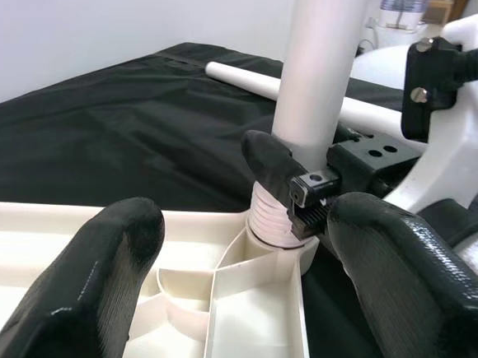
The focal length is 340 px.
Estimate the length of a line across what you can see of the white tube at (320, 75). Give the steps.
Real span ≈ 3.5 cm
Edge pixels: (283, 66), (347, 82)
Span in pixels = √((347 − 283)² + (82 − 66)²) = 66 px
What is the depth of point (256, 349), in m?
0.192
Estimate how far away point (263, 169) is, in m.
0.197
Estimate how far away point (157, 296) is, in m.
0.198
